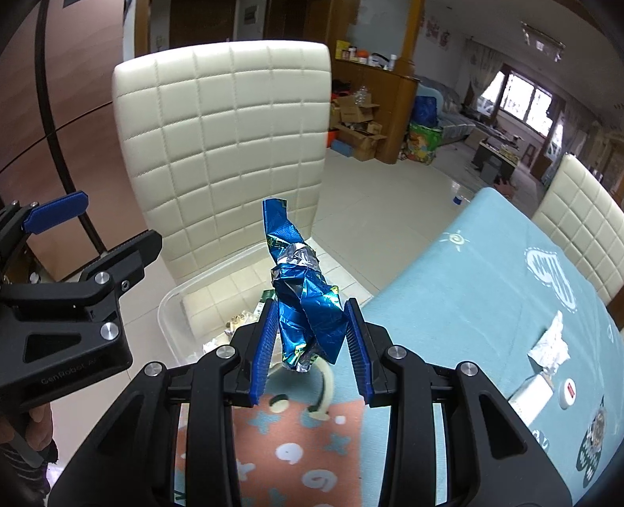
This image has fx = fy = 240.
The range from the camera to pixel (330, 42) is one hundred seventy centimetres.
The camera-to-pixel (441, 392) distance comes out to six centimetres.
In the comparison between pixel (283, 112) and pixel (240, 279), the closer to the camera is pixel (283, 112).
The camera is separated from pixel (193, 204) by thirty-nine centimetres.
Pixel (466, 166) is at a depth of two hundred fifty-two centimetres.
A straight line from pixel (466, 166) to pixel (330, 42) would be two hundred eighteen centimetres long.
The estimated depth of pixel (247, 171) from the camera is forty-two centimetres.
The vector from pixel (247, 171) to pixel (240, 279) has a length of twenty-seven centimetres.
